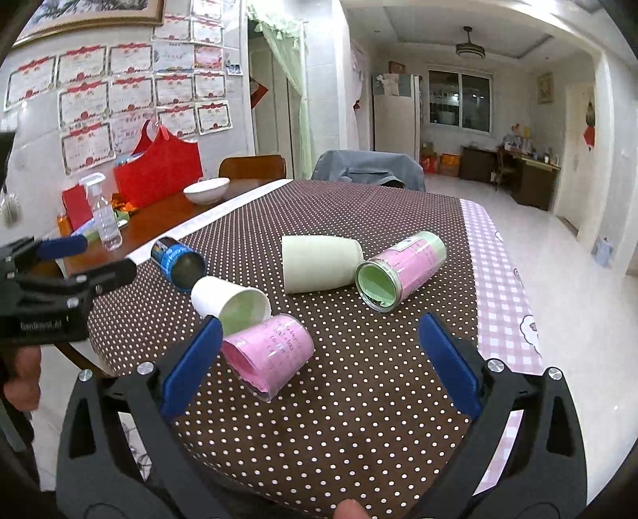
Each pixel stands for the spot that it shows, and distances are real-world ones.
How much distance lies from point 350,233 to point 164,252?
0.350 m

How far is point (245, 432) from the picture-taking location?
0.161 metres

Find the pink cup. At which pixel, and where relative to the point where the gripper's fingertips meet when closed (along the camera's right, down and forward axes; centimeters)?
[267,355], offset (-4.2, 4.8, 4.5)

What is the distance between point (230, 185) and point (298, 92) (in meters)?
1.689

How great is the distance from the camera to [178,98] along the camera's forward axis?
0.996 m

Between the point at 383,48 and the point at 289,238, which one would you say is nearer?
the point at 289,238

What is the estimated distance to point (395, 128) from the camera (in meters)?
3.369

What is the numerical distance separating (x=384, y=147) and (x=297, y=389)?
3.934 meters

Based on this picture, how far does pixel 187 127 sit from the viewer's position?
111.6 cm

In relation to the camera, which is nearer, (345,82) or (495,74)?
(345,82)

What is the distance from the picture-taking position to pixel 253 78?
6.721 feet

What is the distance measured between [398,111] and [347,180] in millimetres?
3021

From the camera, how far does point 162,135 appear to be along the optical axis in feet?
2.623

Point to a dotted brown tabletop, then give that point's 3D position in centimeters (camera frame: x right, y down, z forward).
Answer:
(359, 383), at (3.7, 13.1, 20.9)

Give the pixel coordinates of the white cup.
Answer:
[229, 300]

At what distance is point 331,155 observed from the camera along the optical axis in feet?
3.556

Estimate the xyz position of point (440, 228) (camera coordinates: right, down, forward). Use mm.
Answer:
(267, -41, 501)

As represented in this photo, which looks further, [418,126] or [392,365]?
[418,126]

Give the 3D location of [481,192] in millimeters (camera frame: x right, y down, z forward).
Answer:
(2511, -846, 3178)

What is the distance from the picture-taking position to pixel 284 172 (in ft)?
3.617
